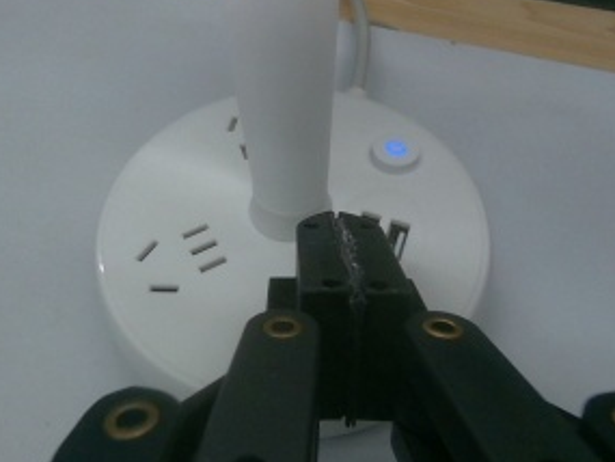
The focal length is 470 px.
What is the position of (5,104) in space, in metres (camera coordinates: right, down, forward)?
(-0.140, -0.058, 0.209)

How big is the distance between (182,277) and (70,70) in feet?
0.519

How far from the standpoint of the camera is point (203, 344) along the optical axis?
115mm

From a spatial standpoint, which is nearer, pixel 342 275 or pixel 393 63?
pixel 342 275

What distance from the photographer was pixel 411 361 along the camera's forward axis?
7.0 cm

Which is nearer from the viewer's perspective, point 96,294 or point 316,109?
point 316,109

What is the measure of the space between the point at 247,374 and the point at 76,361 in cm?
10.3

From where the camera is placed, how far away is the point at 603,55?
0.269m

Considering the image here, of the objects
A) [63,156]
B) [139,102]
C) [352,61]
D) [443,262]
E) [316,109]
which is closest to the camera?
[316,109]

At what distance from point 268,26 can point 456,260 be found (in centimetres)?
8.2

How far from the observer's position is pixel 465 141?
202 millimetres

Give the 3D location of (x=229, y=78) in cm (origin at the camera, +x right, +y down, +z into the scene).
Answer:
(-3.7, -7.3, 22.3)

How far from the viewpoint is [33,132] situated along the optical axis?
0.199 metres

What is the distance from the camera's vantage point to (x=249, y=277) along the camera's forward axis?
0.126 m

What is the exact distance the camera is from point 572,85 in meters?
0.226

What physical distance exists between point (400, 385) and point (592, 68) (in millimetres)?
255

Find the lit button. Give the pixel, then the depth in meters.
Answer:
(393, 152), 0.152 meters

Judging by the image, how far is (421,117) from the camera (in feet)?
0.689
